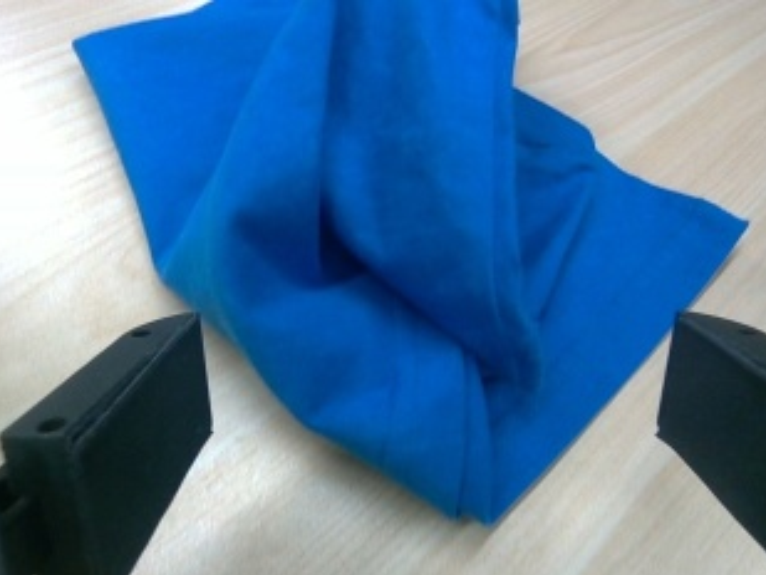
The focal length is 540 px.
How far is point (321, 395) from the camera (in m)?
0.128
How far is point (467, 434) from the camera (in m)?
0.132
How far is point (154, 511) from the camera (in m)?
0.077
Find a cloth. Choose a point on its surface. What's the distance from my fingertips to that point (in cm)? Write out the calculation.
Where the fingertips would meet: at (437, 333), depth ≈ 11.4 cm
Cloth: at (400, 234), depth ≈ 13.7 cm
Ahead = object depth − fingertip depth = 13.7 − 11.4 = 2.3 cm
Right of the fingertips ≈ -0.7 cm
Down from the fingertips ≈ -2.4 cm
Straight-line distance = √(ahead² + right² + down²) = √(2.3² + (-0.7)² + (-2.4)²) = 3.4 cm
